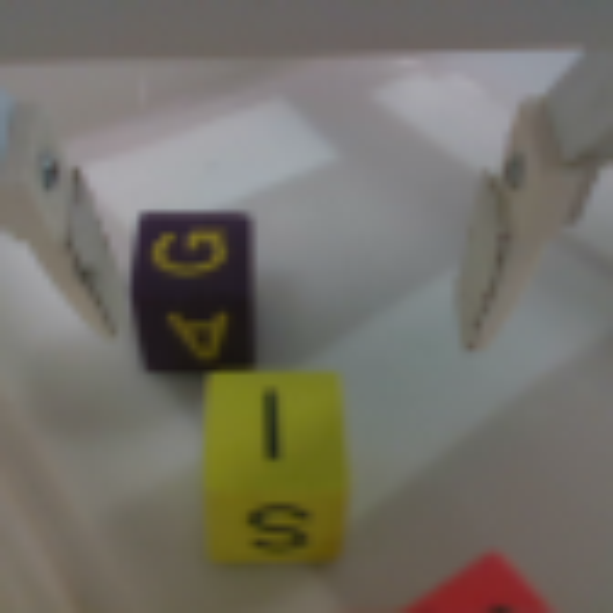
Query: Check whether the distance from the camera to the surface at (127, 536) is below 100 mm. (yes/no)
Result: no
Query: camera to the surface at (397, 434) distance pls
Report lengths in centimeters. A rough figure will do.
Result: 22
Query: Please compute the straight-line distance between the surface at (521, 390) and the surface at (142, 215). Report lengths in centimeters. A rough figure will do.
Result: 13
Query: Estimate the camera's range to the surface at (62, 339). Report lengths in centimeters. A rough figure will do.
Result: 24
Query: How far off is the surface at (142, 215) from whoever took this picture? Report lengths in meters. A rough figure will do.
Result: 0.23
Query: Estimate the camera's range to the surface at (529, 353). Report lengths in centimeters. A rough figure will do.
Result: 24
